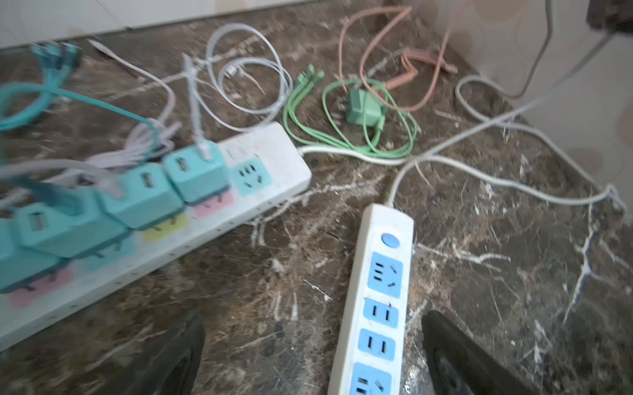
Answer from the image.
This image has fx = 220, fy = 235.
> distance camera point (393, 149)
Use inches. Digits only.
12.6
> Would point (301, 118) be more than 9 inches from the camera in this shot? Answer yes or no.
yes
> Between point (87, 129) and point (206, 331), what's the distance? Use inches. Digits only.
9.5
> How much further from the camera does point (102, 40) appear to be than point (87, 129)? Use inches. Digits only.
2.0
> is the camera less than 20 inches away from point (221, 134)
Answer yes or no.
yes
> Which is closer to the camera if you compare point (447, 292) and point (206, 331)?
point (206, 331)
